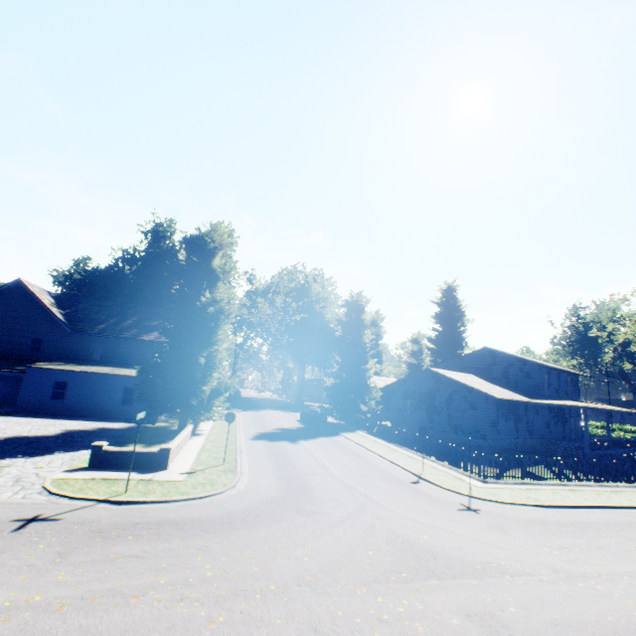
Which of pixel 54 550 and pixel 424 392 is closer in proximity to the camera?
pixel 54 550

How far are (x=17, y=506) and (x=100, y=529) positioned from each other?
2901 millimetres

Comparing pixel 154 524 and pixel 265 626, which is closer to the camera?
pixel 265 626

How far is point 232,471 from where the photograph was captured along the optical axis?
13.6 meters

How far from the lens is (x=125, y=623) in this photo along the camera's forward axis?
16.7 feet

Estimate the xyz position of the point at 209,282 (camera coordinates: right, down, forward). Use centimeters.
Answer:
(-827, -268, 2417)

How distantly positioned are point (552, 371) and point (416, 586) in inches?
1379

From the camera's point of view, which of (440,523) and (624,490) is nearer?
(440,523)

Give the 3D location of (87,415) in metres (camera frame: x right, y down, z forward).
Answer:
(-18.35, 7.81, 25.36)

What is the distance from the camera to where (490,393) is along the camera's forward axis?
83.6 ft

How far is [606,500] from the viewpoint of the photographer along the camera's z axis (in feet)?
47.7

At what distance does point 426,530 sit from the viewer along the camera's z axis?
9680 millimetres

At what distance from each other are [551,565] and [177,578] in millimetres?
9090

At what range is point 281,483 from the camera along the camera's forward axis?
12.9 meters

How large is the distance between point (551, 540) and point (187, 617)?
10.5 metres

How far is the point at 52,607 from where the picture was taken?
5.27 m

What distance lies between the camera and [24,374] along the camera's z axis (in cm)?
2481

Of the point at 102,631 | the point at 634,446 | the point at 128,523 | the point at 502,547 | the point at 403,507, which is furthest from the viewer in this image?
the point at 634,446

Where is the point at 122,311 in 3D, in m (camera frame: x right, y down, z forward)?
(-21.55, -0.71, 35.09)

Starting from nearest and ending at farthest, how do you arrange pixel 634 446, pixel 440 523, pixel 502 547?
pixel 502 547 < pixel 440 523 < pixel 634 446

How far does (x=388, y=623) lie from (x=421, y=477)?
11.1 meters

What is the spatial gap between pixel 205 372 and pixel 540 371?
104ft

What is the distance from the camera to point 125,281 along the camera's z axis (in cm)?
4200
